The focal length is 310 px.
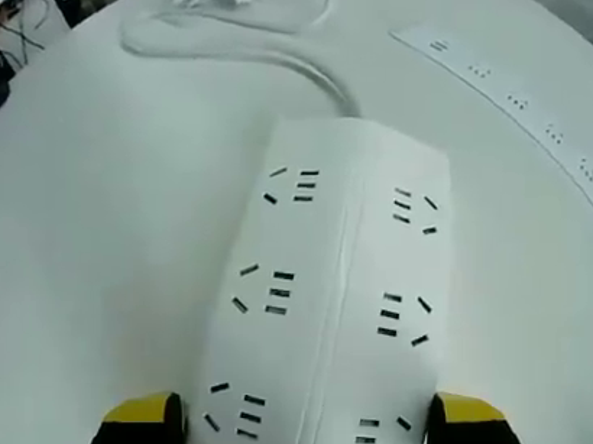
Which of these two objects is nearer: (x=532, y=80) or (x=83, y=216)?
(x=83, y=216)

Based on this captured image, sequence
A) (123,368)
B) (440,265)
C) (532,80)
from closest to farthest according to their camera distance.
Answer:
(440,265), (123,368), (532,80)

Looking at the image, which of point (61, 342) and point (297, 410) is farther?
point (61, 342)

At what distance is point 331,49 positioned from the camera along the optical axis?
0.850 ft

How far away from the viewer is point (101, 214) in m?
0.192

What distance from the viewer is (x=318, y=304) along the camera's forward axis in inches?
4.32

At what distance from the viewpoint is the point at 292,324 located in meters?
0.109

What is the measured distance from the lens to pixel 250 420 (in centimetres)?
9.3

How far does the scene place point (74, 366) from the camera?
14.5 cm

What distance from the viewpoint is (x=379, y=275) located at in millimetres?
115

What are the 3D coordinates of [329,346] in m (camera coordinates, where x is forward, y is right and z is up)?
(0.103, 0.012, -0.044)

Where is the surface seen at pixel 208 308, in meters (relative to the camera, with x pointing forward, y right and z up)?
(0.161, -0.049, -0.047)

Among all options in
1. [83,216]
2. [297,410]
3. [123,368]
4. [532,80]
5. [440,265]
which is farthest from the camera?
[532,80]

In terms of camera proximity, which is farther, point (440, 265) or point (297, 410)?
point (440, 265)

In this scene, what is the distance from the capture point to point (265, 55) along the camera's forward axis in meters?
0.257

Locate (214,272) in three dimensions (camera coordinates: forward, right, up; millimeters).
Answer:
(170, -47, -28)

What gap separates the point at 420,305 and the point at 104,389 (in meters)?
0.184

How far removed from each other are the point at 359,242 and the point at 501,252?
0.121 metres

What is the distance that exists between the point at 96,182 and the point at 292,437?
0.224m

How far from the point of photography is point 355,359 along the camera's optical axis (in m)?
0.101

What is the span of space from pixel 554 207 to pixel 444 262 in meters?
0.157

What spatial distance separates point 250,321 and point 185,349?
0.066 meters

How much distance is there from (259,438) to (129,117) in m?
0.262
